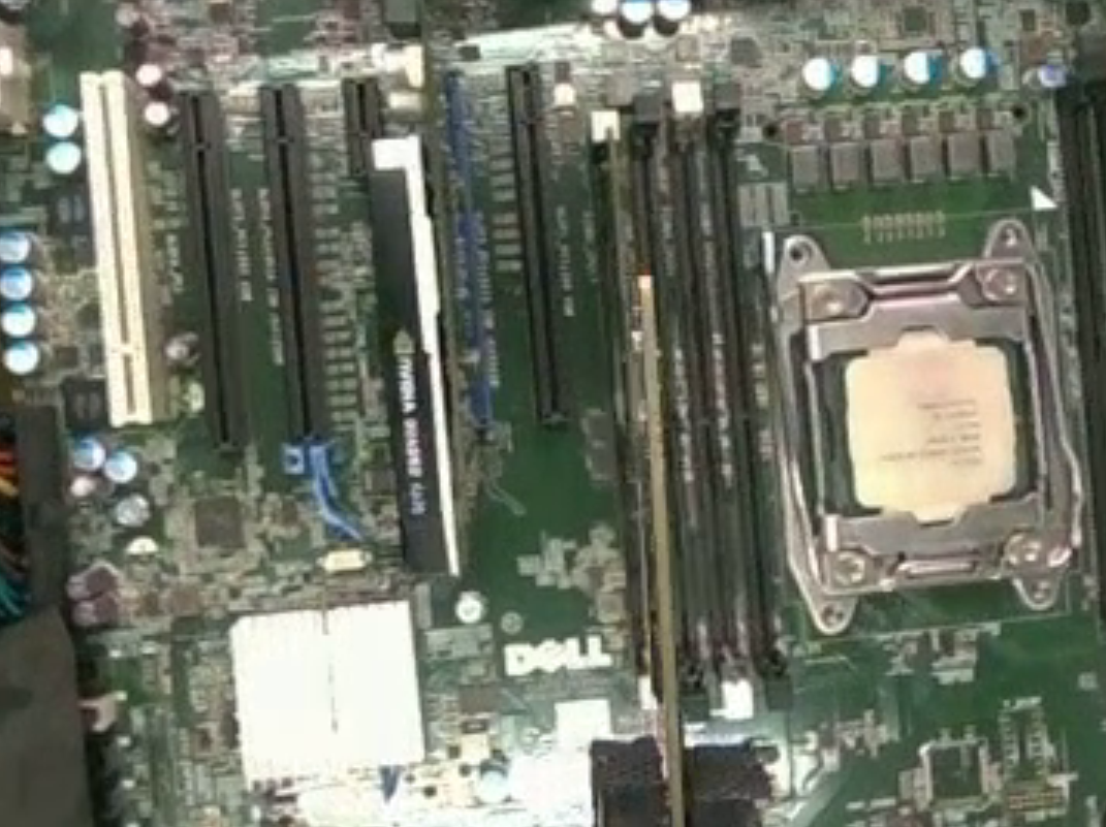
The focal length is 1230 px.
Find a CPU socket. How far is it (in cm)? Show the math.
Pixel: (927, 459)
Edges: (910, 266), (939, 584)
Span in pixels = √((939 - 910)² + (584 - 266)²) = 319 px
Actual span ≈ 8.3 cm
Distance = focal length × actual span / span in pixels = 1230 × 8.3 / 319 = 32.0 cm
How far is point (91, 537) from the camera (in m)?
0.307
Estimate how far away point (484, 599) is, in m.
0.314
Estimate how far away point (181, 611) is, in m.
0.307
